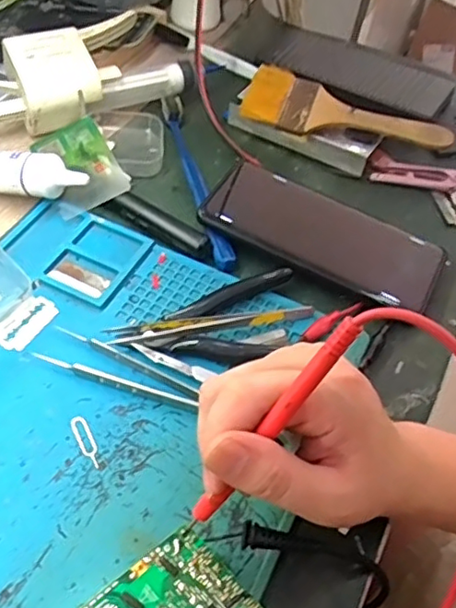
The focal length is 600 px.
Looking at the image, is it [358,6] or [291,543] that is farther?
[358,6]

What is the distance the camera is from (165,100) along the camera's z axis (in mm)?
516

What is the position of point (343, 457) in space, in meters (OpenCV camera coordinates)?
(0.047, 0.063, 0.246)

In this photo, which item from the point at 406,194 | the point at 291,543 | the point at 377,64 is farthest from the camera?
the point at 377,64

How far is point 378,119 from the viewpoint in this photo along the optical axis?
1.640 feet

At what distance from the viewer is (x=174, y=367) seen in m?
0.356

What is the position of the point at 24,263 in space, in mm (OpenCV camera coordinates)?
(-136, -27, 399)

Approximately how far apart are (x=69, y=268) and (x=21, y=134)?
16.1 cm

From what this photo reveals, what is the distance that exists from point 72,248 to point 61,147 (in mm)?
98

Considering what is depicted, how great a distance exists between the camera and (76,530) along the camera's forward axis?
0.291m

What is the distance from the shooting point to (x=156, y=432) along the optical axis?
1.091 ft

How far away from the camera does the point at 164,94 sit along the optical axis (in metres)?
0.519

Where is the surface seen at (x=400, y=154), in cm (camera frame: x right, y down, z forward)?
(14.1, -12.2, 51.6)

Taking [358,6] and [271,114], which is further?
[358,6]

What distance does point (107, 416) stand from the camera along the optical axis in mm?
335

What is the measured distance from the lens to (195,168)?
478 mm

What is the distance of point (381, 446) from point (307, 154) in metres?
0.312

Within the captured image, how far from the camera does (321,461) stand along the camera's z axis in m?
0.250

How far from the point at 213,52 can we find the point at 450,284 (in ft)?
1.029

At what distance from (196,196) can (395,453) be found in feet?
0.854

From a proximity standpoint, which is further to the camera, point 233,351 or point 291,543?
point 233,351

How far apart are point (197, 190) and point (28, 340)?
0.581ft

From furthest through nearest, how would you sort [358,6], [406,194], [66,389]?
[358,6] → [406,194] → [66,389]
